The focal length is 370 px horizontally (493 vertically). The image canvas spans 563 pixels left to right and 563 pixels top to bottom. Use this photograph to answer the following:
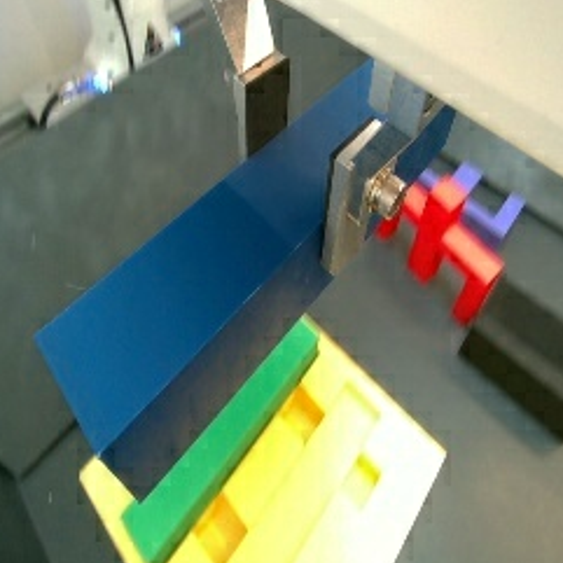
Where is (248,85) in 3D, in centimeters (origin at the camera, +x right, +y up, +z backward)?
(-1.1, 5.0, -12.5)

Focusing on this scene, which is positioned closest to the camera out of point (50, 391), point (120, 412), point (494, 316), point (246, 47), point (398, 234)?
point (120, 412)

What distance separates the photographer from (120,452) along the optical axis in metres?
0.092

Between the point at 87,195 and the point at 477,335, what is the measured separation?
17.14 inches

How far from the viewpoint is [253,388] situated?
32.3 cm

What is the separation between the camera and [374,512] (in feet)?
0.989

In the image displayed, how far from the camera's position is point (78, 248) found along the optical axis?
15.15 inches

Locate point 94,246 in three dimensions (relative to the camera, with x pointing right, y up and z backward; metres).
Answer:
(-0.204, 0.029, -0.394)

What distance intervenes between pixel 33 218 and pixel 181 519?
10.48 inches

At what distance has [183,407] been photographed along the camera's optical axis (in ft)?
0.349

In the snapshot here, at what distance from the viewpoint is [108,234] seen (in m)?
0.402

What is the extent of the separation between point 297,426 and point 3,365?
0.954 ft

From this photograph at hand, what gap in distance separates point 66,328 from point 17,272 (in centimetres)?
32.3

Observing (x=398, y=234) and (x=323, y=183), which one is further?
(x=398, y=234)

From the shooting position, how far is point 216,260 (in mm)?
115

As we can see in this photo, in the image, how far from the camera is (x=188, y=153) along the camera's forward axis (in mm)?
455

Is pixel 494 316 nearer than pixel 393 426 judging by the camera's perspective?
No

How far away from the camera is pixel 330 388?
1.161 ft

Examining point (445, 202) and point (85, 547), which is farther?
point (445, 202)

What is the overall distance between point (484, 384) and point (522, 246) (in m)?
0.187

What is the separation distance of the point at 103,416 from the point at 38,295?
342 millimetres

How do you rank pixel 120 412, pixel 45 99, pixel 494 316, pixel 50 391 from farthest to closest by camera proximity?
pixel 45 99, pixel 494 316, pixel 50 391, pixel 120 412

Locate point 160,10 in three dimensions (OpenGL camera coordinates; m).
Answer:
(-0.181, 0.304, -0.540)
